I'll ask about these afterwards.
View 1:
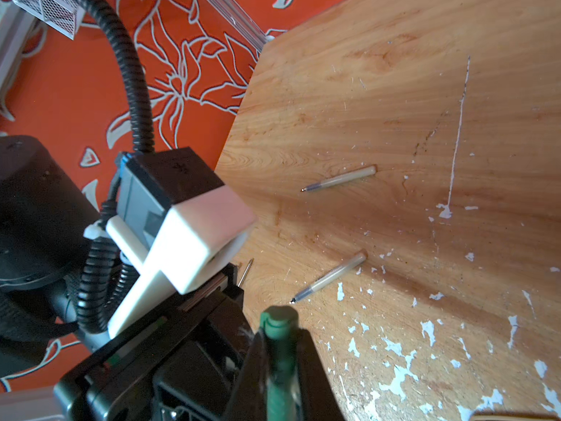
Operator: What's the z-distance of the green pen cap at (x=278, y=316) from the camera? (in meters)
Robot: The camera is 0.087 meters from the green pen cap at (x=278, y=316).
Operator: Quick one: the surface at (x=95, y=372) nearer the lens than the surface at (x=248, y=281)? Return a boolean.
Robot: true
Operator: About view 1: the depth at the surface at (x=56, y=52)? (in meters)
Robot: The depth is 0.477 meters.
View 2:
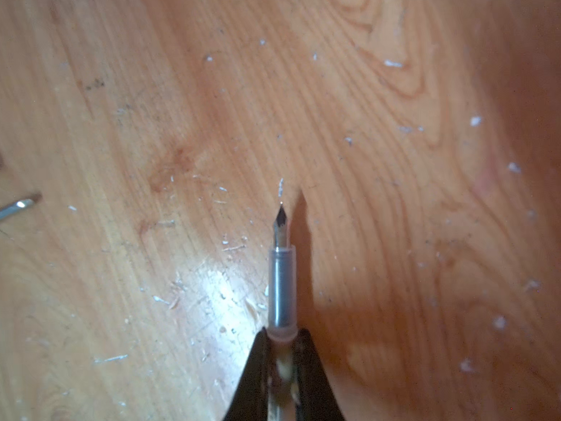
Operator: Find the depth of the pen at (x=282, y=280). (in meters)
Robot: Roughly 0.091 meters from the viewpoint.
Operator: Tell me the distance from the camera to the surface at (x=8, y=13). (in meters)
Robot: About 0.134 meters.
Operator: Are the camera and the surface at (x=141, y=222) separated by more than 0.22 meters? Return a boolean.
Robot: false
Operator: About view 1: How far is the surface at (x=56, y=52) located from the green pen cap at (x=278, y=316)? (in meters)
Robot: Around 0.677 meters.
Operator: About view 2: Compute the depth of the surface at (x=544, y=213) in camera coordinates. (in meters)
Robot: Somewhere near 0.077 meters.
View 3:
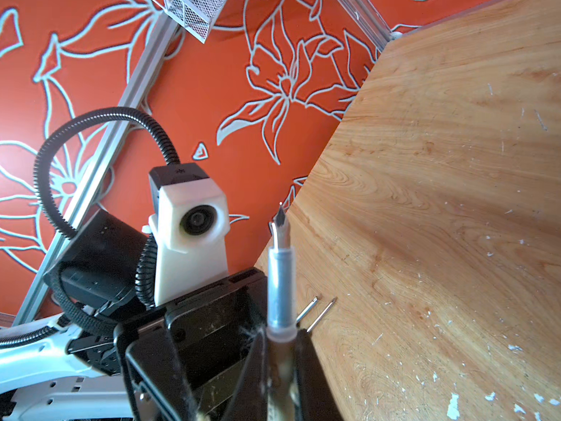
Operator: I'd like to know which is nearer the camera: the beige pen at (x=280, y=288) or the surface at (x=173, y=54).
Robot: The beige pen at (x=280, y=288), by the look of it.
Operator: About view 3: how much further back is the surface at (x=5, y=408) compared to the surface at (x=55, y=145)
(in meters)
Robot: About 0.151 meters further away.
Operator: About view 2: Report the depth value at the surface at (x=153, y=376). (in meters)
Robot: Estimated at 0.119 meters.
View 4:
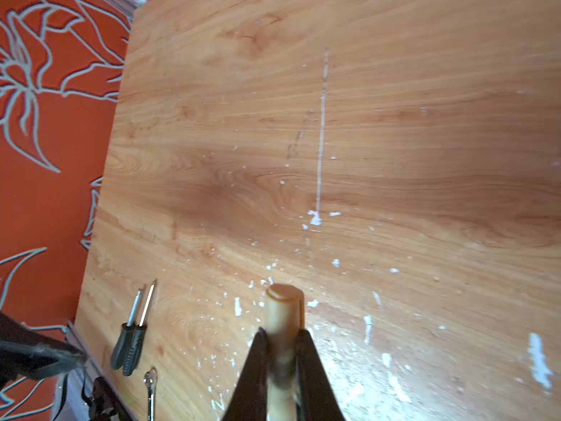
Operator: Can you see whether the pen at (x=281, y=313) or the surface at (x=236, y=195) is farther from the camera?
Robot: The surface at (x=236, y=195), by depth.
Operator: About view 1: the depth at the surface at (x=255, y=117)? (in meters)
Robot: Maybe 0.594 meters.
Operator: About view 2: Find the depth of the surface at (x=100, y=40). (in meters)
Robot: Close to 0.119 meters.
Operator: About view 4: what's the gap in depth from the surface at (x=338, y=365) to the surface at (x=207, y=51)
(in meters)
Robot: The surface at (x=207, y=51) is 0.163 meters farther back.
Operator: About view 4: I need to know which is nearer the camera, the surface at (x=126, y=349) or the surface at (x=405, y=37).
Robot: Looks like the surface at (x=405, y=37).
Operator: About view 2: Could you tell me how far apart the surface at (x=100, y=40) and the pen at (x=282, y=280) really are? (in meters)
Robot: Roughly 0.140 meters in a straight line.
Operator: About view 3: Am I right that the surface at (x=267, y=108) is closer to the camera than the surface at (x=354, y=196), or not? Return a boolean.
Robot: false
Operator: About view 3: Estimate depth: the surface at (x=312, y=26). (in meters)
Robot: 0.577 meters.
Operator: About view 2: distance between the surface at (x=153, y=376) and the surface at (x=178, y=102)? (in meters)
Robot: That's roughly 0.123 meters.
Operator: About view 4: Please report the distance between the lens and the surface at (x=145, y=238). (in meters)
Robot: It's about 0.433 meters away.
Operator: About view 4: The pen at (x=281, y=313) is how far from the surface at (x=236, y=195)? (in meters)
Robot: About 0.244 meters apart.
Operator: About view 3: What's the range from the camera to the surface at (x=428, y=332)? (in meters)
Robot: I'd estimate 0.269 meters.
